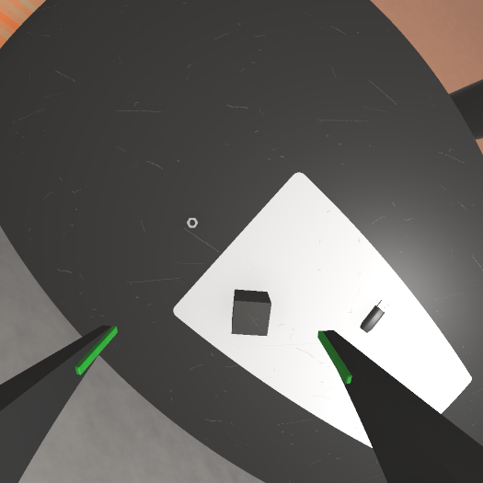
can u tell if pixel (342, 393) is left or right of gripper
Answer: right
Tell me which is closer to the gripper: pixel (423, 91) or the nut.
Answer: the nut
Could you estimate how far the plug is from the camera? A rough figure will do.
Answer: 29 centimeters
